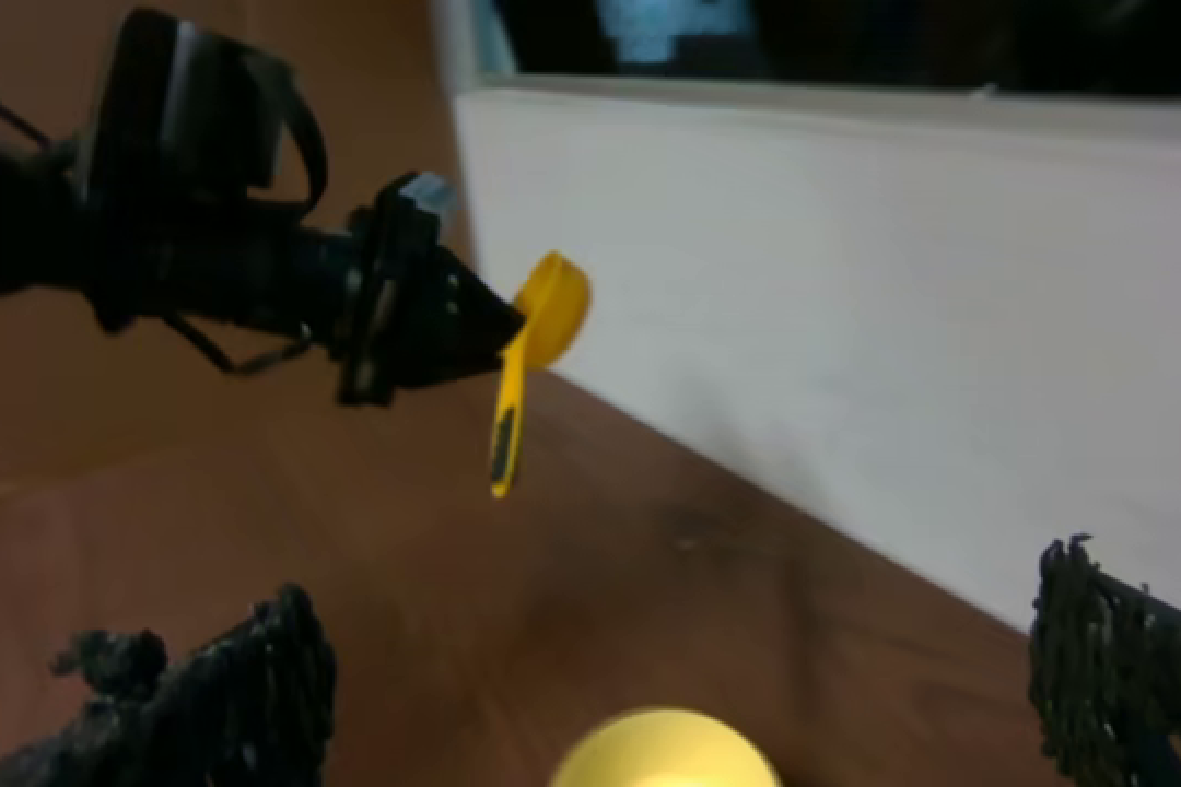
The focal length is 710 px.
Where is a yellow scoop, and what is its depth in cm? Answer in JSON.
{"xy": [659, 746], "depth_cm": 40.4}
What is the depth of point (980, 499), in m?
0.55
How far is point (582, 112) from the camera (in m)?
0.75
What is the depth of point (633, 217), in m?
0.75
